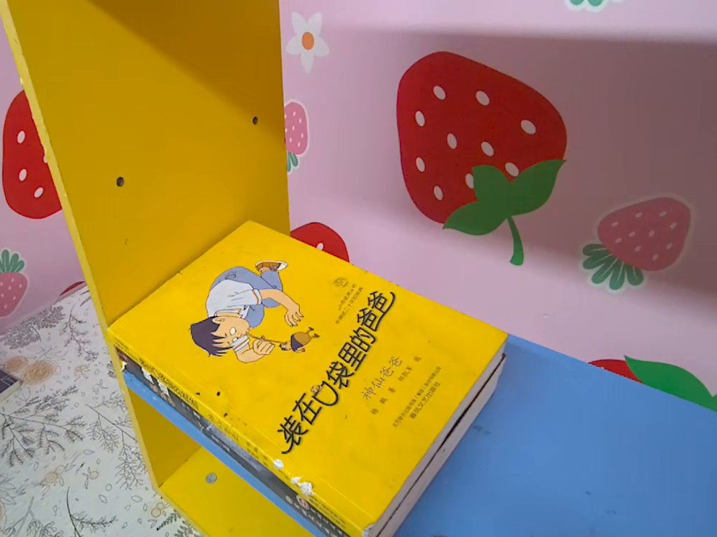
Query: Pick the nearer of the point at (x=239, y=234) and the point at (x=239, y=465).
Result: The point at (x=239, y=465).
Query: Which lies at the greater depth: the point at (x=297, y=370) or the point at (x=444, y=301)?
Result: The point at (x=444, y=301).
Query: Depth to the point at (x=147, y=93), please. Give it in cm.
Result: Roughly 28.4 cm.
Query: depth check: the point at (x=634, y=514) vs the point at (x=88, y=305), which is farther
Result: The point at (x=88, y=305).
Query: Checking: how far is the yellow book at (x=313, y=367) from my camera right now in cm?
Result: Roughly 27.7 cm.
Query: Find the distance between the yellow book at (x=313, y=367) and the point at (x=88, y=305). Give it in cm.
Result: Roughly 48.7 cm.
